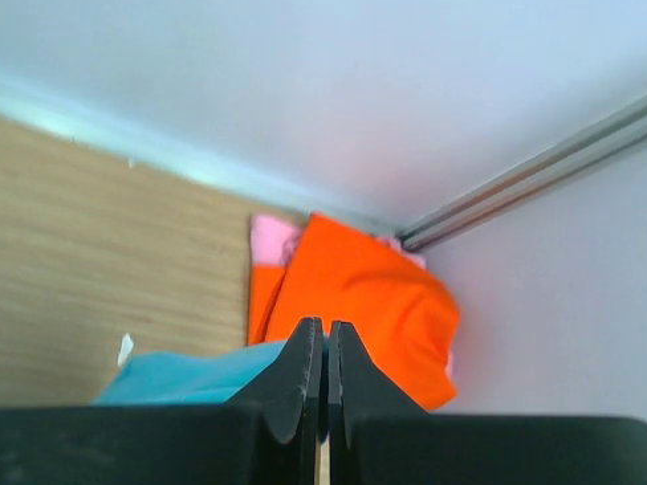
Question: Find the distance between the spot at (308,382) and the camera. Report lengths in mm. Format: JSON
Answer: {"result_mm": 94}

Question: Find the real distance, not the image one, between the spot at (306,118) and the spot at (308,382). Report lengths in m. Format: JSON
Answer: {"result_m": 0.450}

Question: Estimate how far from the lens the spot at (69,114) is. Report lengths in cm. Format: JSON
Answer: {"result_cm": 53.2}

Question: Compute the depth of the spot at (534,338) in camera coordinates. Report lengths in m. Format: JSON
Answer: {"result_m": 0.504}

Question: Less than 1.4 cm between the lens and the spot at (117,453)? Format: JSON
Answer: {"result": false}

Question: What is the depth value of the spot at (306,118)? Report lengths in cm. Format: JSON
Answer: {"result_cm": 51.9}

